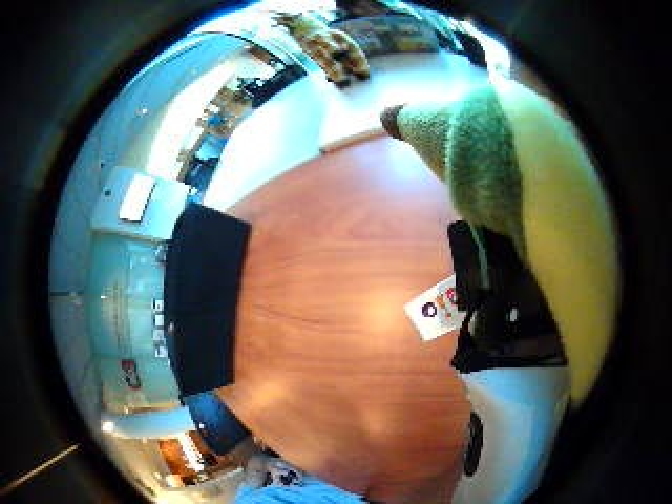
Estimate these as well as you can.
When you look at this photo, can you tell me which of the two, pixel (x=257, y=343) or pixel (x=364, y=330), is positioned farther away from the camera that took it? pixel (x=257, y=343)
Which one is farther, camera-wise: pixel (x=223, y=345) or pixel (x=360, y=370)? pixel (x=223, y=345)
From where the camera stands, is pixel (x=391, y=202) or pixel (x=257, y=288) closer? pixel (x=391, y=202)
I'd like the distance from the camera to pixel (x=198, y=215). I need it in m. Leave out the unit. 0.198
